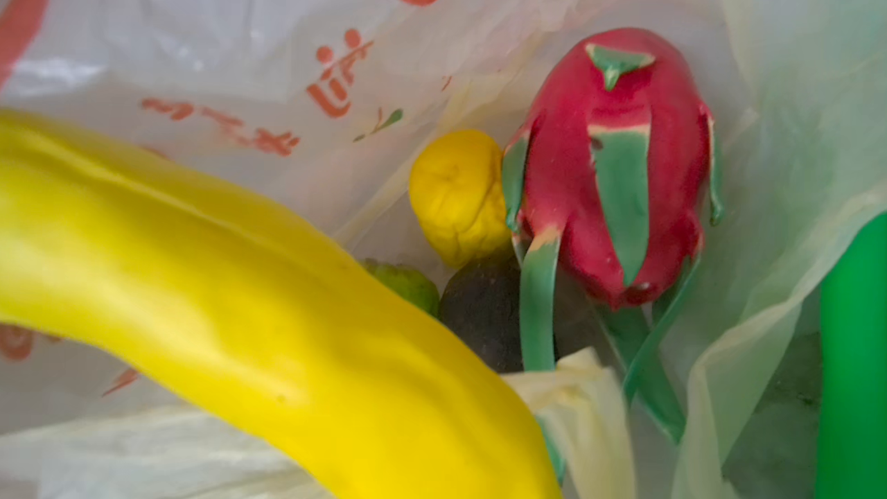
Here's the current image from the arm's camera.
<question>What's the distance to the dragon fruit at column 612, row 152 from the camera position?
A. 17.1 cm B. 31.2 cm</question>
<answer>A</answer>
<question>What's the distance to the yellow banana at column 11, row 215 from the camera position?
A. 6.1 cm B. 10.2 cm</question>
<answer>A</answer>
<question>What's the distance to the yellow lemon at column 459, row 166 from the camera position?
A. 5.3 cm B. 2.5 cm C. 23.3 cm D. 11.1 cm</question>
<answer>C</answer>
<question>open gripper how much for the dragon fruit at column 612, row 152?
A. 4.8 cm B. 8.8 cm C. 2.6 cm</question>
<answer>B</answer>
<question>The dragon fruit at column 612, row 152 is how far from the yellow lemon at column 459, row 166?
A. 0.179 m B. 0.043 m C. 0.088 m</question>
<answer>C</answer>
